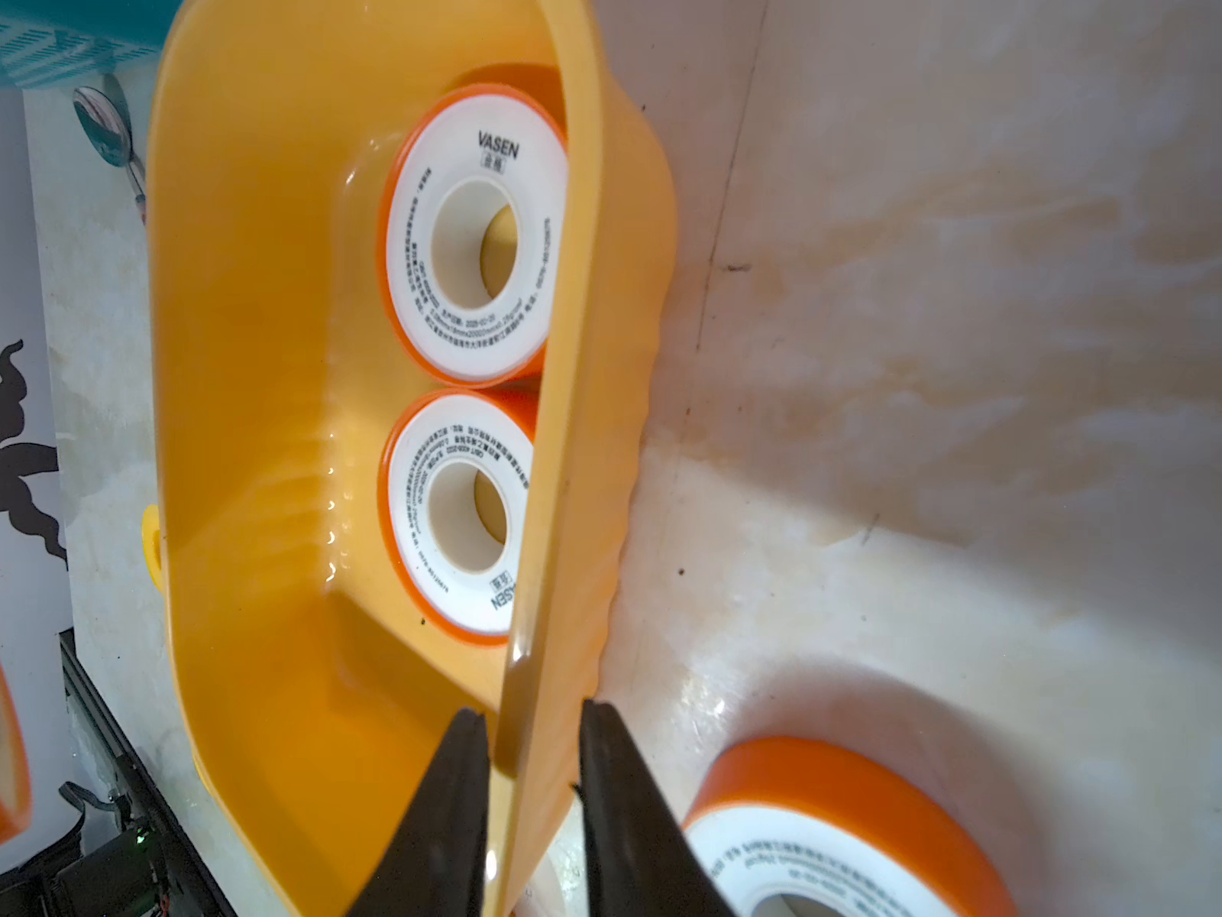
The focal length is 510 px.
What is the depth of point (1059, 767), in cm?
10.1
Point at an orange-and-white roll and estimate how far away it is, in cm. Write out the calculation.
Location: (461, 444)
Edges: (436, 621), (465, 390)
Apparent size = sqrt((465 - 436)^2 + (621 - 390)^2) = 233 px
True size: about 6.9 cm
Distance = focal length * true size / apparent size = 510 * 6.9 / 233 = 15.1 cm
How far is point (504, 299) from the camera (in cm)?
13.7
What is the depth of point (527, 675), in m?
0.10
